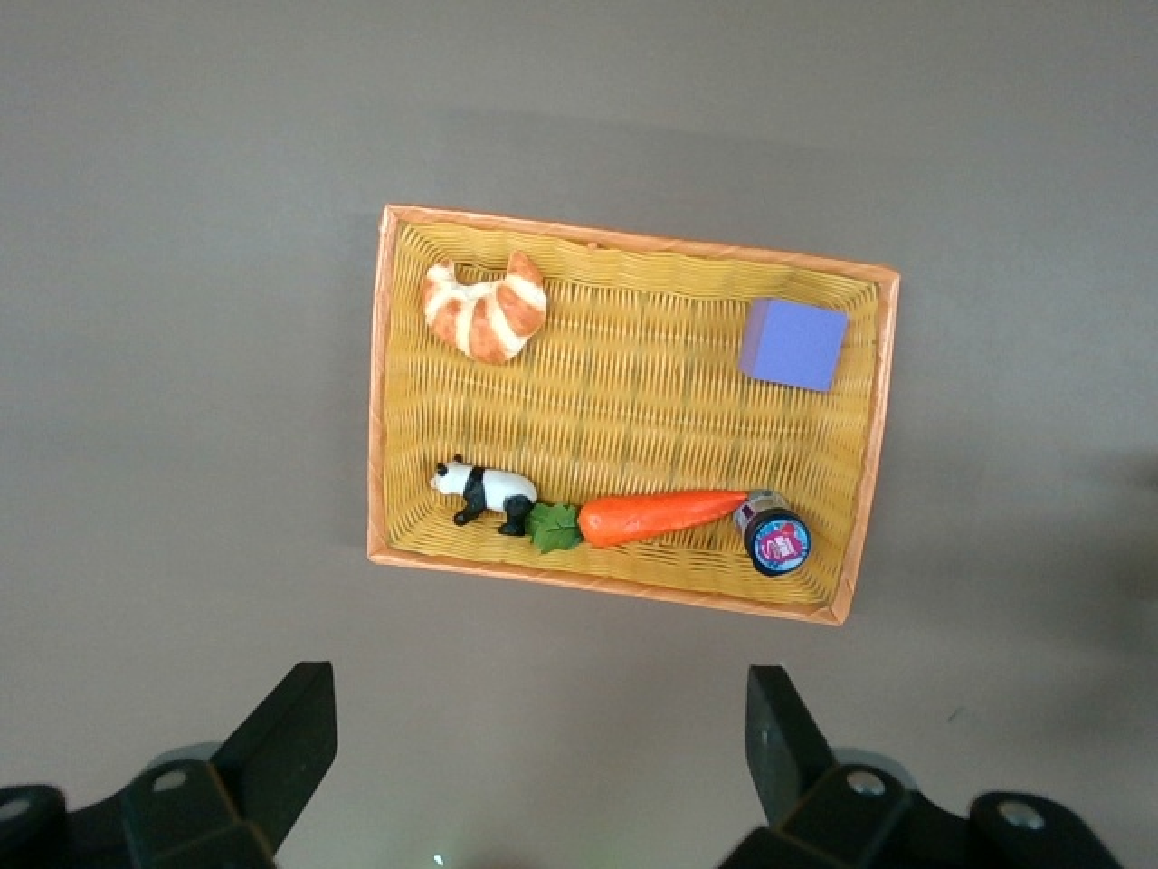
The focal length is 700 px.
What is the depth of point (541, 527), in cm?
58.4
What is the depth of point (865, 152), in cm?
56.7
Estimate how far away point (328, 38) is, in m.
0.569
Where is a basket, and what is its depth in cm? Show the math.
Position in the image: (628, 397)
Opposite edges: (370, 379), (880, 447)
Span in the image = √((880 − 370)² + (447 − 379)²) = 515 px
Physical span ≈ 39.7 cm
Depth = focal length × physical span ÷ span in the image = 700 × 39.7 ÷ 515 = 54.0 cm
